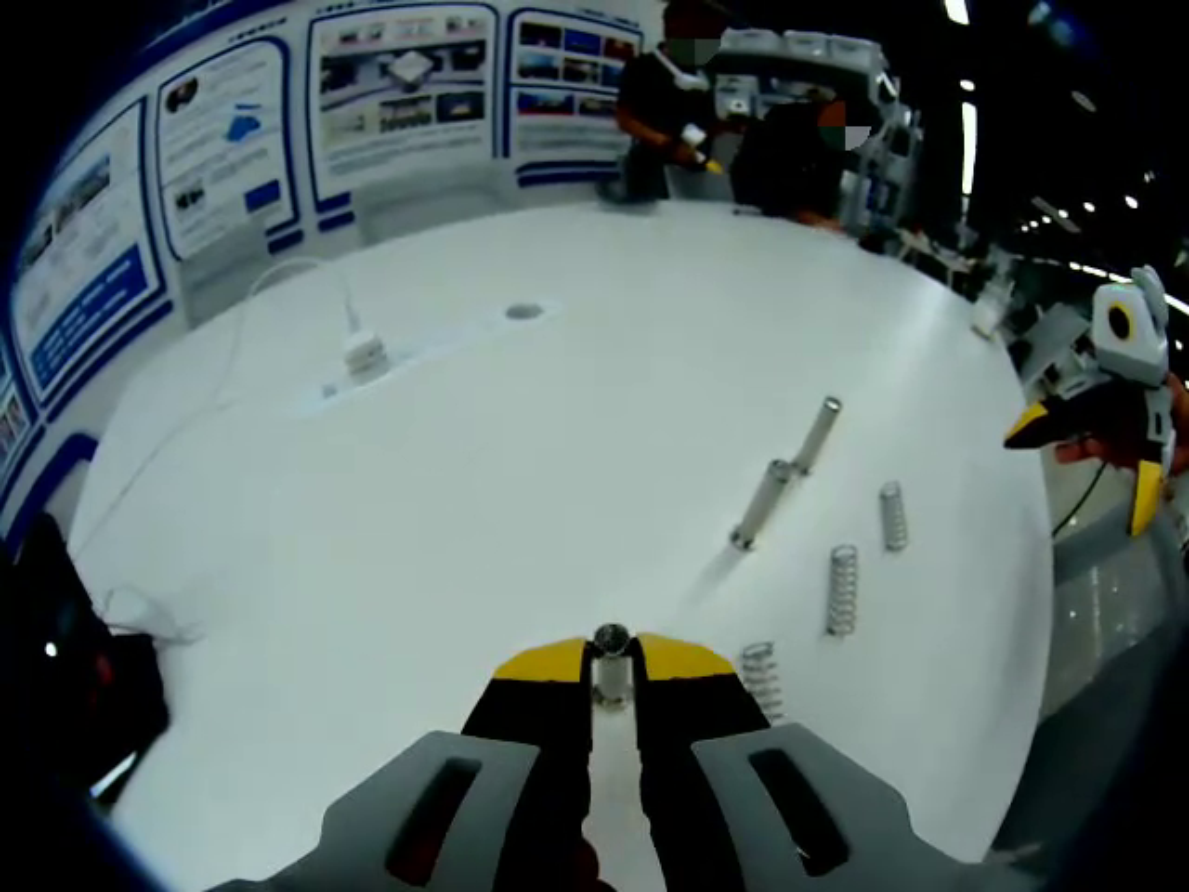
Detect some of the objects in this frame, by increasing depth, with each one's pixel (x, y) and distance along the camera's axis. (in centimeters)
1. metal spring: [758, 673], 15.1 cm
2. metal spring: [844, 560], 18.8 cm
3. metal spring: [892, 508], 21.0 cm
4. white power plug: [365, 352], 27.2 cm

